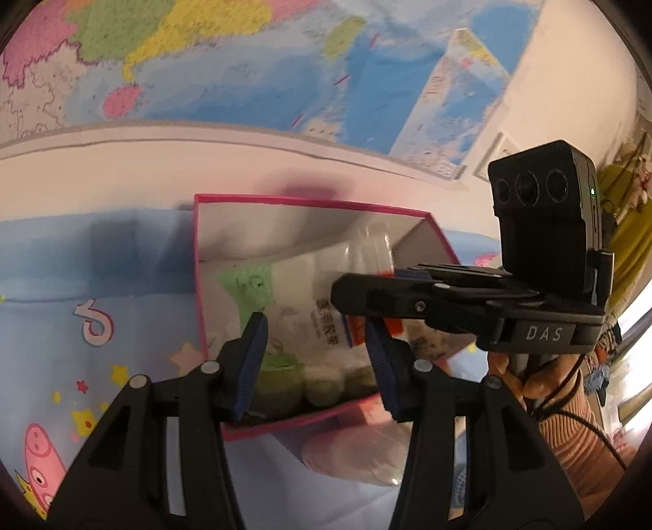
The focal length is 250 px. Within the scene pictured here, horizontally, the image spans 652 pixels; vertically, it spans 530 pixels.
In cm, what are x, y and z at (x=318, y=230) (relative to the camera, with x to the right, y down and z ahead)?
(0.3, -2.8, 26.9)

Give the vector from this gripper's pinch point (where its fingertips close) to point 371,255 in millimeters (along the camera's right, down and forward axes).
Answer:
(27, -35, -11)

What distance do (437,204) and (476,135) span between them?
0.425ft

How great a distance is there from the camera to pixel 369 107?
0.207 metres

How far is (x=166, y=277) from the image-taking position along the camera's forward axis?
9.21 inches

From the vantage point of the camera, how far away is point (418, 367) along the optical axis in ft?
0.234

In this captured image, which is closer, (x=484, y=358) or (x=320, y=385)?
(x=320, y=385)

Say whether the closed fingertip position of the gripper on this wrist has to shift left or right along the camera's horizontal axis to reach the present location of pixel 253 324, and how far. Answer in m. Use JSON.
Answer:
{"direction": "left", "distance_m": 0.026}

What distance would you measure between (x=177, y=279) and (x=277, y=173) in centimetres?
15.4

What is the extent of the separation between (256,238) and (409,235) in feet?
0.692

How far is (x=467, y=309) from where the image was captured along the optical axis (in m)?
0.081

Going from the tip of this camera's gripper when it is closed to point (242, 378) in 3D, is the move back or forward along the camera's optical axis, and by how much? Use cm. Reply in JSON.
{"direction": "back", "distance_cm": 5.9}

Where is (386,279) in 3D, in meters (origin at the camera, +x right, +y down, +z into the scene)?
(0.030, 0.010, 0.105)

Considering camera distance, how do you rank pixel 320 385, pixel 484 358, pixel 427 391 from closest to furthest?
pixel 427 391 → pixel 320 385 → pixel 484 358

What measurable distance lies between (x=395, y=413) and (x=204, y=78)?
0.757 feet

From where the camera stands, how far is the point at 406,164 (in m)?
0.279

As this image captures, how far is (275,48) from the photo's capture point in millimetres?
142

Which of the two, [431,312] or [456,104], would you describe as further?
[456,104]

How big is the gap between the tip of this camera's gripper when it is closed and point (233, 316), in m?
0.130

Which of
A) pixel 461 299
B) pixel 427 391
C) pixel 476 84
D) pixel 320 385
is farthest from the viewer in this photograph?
pixel 476 84

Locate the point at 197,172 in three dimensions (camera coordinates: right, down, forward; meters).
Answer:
(-0.113, -0.079, 0.209)

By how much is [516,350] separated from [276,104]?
231mm

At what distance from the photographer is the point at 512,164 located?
0.386 feet

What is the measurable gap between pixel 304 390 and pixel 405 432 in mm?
75

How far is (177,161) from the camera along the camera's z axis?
7.56 inches

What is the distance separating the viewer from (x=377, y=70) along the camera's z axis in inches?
6.92
